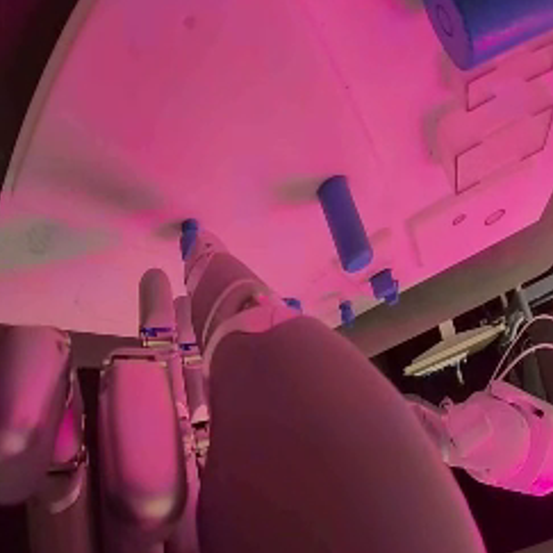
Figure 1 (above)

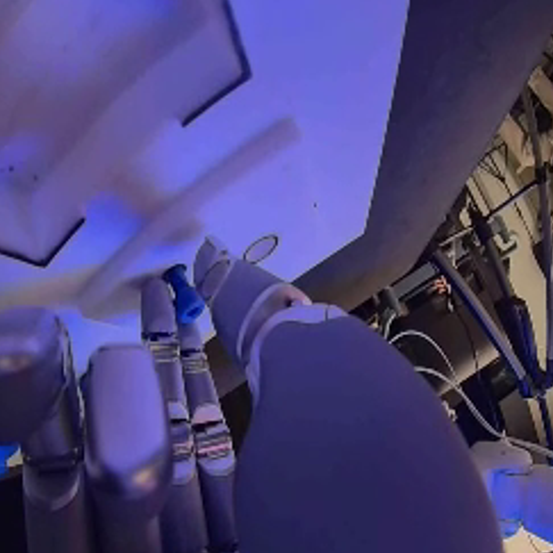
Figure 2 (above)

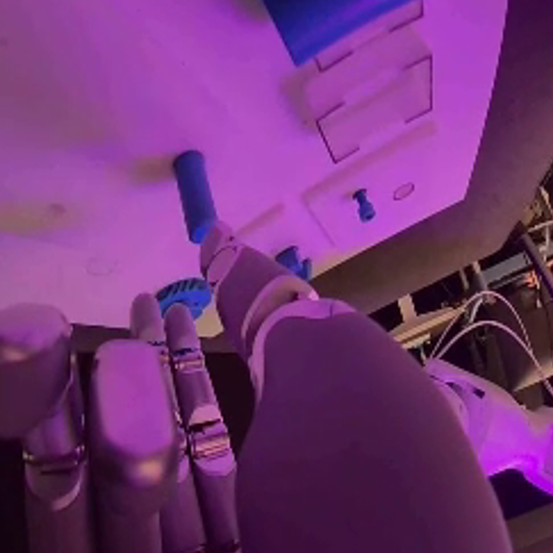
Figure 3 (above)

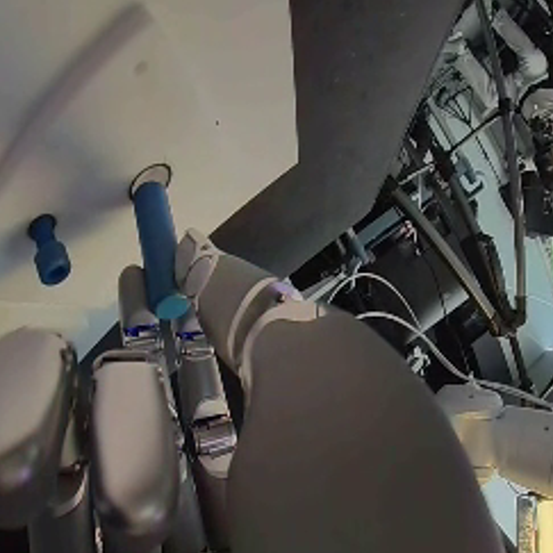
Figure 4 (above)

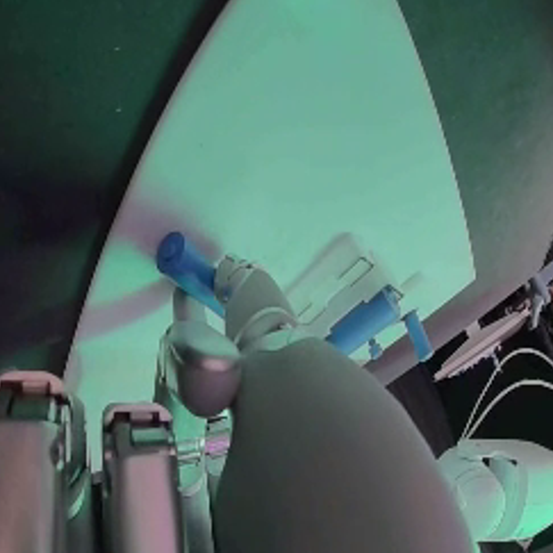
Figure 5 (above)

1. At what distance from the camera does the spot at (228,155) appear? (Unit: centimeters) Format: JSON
{"answer_cm": 10.6}
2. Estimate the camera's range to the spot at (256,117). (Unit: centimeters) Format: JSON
{"answer_cm": 10.1}
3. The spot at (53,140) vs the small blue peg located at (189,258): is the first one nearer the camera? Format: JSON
{"answer": true}
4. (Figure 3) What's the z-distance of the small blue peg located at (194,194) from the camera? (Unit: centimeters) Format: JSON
{"answer_cm": 14.9}
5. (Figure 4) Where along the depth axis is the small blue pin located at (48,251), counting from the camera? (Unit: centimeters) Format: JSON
{"answer_cm": 9.7}
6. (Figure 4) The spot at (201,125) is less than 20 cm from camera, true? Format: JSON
{"answer": true}
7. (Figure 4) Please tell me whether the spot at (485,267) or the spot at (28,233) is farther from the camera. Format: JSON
{"answer": "spot at (485,267)"}
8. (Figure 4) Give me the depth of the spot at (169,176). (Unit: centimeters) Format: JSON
{"answer_cm": 15.0}
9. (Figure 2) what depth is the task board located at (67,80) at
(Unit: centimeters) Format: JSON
{"answer_cm": 5.5}
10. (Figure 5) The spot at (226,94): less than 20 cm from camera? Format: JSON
{"answer": true}
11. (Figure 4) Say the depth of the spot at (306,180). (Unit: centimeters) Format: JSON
{"answer_cm": 30.3}
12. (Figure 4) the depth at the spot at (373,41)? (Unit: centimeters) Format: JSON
{"answer_cm": 17.9}
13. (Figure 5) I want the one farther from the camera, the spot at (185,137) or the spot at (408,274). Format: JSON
{"answer": "spot at (408,274)"}
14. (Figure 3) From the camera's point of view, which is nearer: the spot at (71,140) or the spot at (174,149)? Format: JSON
{"answer": "spot at (71,140)"}
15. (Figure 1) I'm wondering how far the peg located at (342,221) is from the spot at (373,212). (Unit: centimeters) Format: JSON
{"answer_cm": 8.1}
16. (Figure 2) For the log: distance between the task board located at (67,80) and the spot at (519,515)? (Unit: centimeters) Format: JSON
{"answer_cm": 57.5}
